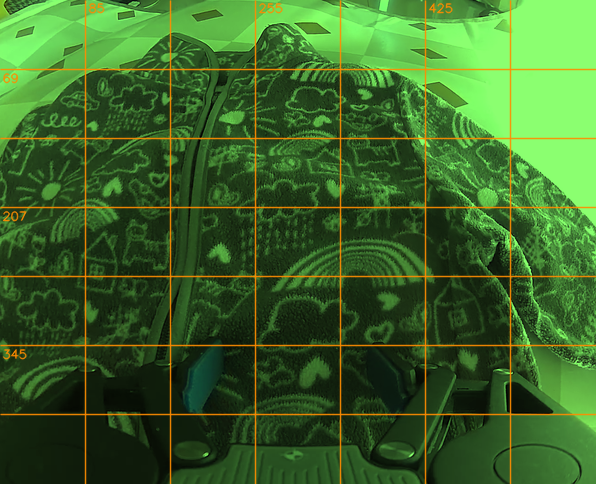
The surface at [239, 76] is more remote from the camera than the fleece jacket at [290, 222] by 8 cm.
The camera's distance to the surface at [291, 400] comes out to 14 cm.
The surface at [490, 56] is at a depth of 45 cm.
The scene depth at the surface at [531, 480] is 4 cm.
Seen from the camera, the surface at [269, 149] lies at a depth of 22 cm.
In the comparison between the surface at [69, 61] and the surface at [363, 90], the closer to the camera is the surface at [363, 90].
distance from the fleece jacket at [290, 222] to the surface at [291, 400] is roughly 9 cm
